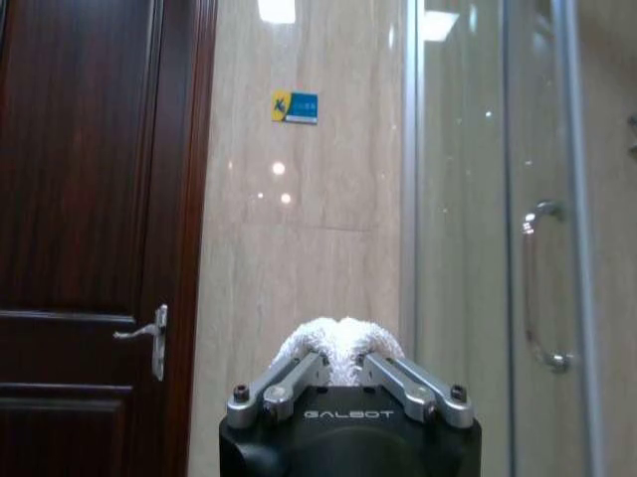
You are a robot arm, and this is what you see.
Input: Now find how far point (x=258, y=147) is from point (x=304, y=42). In inches, please. Digits only.
Output: 10.1
Input: Now find how far point (x=382, y=341) is from point (x=566, y=244). In inches, please. Digits only.
Output: 13.4
Input: Now find how far point (x=445, y=101) is from point (x=176, y=424). In inches, please. Digits only.
Output: 34.9
Input: Does point (x=304, y=42) appear deeper in the image than point (x=566, y=244)? (Y/N)
Output: Y.
Input: How far into the scene is point (x=258, y=147), counting from the camera? In inches, please. Digits only.
Output: 33.3
